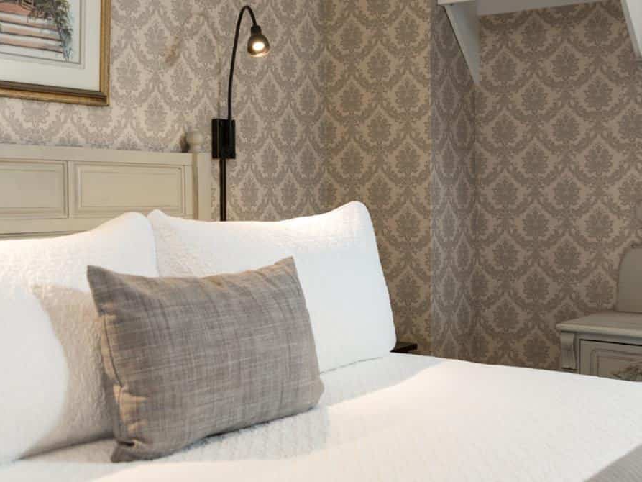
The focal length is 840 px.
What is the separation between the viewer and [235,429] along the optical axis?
1.47 metres

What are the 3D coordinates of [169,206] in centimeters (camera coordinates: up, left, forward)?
(11, 47, 258)

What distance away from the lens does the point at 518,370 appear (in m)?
2.02

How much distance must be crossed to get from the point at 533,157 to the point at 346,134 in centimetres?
72

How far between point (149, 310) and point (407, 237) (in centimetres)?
188

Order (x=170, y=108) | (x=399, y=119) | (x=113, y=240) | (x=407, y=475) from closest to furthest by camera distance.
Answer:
1. (x=407, y=475)
2. (x=113, y=240)
3. (x=170, y=108)
4. (x=399, y=119)

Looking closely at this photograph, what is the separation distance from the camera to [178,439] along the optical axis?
134 centimetres

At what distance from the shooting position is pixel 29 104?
224cm

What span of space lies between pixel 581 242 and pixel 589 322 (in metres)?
0.48

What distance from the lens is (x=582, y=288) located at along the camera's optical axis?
3196mm

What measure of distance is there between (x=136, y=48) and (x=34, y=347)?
144cm

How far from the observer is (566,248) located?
3228 millimetres

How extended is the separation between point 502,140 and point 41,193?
188 centimetres

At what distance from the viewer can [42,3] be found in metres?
2.23

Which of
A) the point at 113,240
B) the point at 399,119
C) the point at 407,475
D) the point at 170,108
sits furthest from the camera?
the point at 399,119

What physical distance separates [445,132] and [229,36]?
888mm

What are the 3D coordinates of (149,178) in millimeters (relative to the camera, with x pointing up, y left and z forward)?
(190, 517, 2515)

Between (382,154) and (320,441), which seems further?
(382,154)

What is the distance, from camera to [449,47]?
3229 millimetres

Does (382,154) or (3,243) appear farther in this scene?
(382,154)

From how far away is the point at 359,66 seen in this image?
3.25 metres

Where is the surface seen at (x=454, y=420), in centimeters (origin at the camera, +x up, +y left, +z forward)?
(-33, -24, 155)
